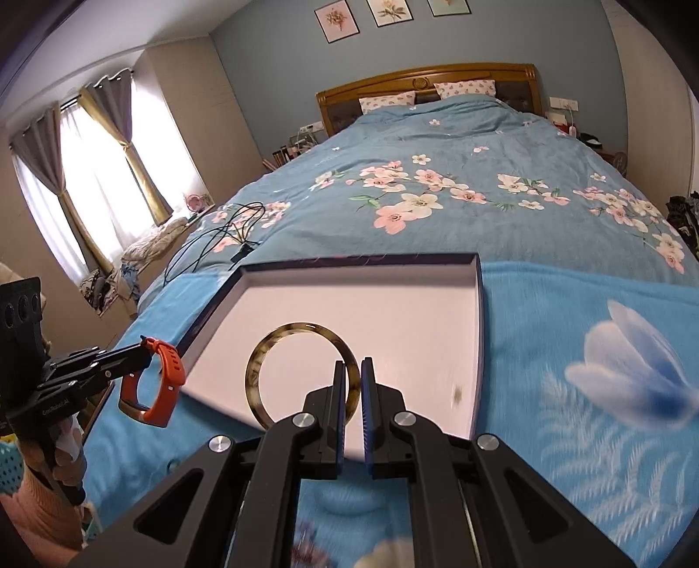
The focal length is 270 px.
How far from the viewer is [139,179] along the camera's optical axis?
168.8cm

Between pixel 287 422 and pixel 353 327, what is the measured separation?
6.80 inches

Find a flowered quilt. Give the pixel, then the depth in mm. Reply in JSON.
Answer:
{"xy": [437, 175], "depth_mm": 655}

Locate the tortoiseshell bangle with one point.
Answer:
[300,376]

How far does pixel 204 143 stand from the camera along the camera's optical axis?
192.1 cm

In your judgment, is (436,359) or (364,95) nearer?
(436,359)

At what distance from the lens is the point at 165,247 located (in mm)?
1779

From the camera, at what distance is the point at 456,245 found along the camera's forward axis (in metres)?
0.401

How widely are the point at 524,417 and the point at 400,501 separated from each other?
98 mm

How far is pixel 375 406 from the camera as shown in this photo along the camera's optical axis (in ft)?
0.283

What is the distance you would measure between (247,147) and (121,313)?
6.767ft

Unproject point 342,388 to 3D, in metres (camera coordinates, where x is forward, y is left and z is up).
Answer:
(0.098, 0.003, -0.032)

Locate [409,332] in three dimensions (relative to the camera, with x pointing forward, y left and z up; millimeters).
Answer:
(225, -50, -26)

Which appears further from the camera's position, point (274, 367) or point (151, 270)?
point (151, 270)

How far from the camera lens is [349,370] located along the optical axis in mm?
127

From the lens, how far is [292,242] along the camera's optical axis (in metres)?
0.541

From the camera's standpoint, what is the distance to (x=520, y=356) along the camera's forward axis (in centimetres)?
17.2

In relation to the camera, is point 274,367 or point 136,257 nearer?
point 274,367

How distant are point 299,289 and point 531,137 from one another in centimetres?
122.3
